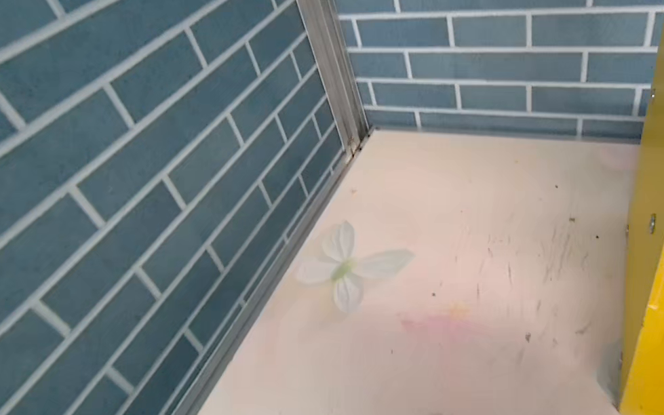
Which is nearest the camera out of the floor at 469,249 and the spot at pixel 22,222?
The spot at pixel 22,222.
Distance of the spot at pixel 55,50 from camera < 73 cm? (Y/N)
Y.
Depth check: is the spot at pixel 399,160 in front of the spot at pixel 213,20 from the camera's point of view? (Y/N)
N.
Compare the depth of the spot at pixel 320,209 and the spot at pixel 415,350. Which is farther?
The spot at pixel 320,209.
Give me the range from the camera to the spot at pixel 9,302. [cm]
36.8 cm.
